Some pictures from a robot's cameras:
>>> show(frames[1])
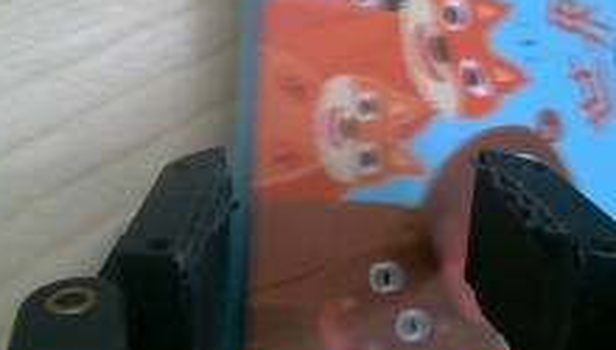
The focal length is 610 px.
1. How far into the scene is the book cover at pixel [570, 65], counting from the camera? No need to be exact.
roughly 15 cm
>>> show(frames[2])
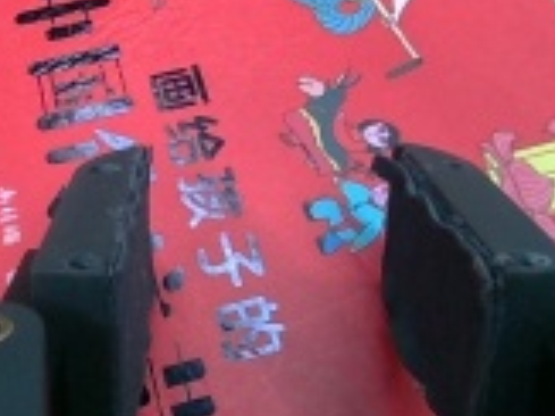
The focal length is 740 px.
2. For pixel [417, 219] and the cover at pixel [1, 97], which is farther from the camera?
the cover at pixel [1, 97]
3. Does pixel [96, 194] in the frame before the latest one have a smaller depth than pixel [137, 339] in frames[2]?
no
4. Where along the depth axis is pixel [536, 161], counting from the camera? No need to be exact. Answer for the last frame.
roughly 12 cm
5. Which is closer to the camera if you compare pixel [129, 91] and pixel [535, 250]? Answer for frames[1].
pixel [535, 250]
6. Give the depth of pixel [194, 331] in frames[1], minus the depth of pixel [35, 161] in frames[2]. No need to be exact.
-5 cm
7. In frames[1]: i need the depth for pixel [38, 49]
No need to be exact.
roughly 10 cm
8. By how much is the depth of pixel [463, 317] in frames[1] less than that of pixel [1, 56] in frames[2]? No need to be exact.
2 cm
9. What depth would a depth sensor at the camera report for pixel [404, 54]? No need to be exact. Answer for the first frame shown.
roughly 12 cm
